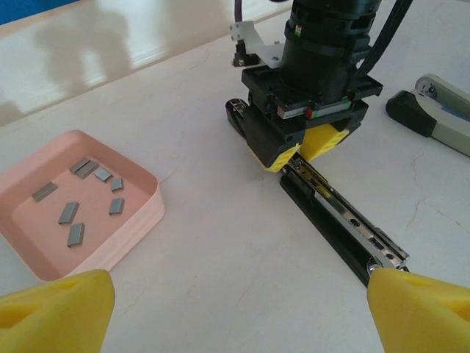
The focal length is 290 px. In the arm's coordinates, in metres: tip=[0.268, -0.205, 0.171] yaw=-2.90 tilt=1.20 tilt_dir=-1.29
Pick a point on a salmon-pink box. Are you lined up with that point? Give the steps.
Salmon-pink box: at (30, 226)
Going straight down, the gripper lands: below the picture
Offset right in the picture ≈ -0.253 m
Offset up in the picture ≈ 0.140 m
Picture right, in the arm's axes = (cos(yaw), sin(yaw)) = (cos(-2.90), sin(-2.90)) = (-0.971, -0.239)
Picture up, in the arm's axes = (-sin(yaw), cos(yaw)) = (0.239, -0.971)
Move = offset right × picture right + offset up × picture up = -0.253 × (-0.971, -0.239) + 0.140 × (0.239, -0.971) = (0.279, -0.075) m
New position = tip + move = (0.268, -0.205) + (0.279, -0.075) = (0.547, -0.280) m
Distance to move = √(0.279² + (-0.075)²) = 0.289 m
Lined up (within 0.02 m)? 0.289 ≥ 0.02, so no
